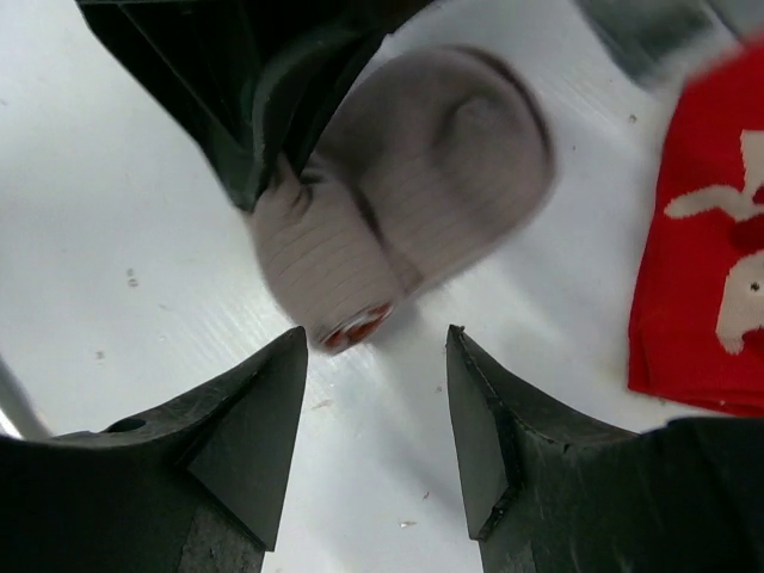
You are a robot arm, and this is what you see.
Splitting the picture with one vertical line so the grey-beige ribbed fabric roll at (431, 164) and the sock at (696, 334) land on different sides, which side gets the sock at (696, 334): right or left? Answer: right
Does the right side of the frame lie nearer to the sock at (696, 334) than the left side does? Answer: yes
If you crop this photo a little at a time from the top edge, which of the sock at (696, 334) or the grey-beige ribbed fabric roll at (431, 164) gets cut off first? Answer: the grey-beige ribbed fabric roll
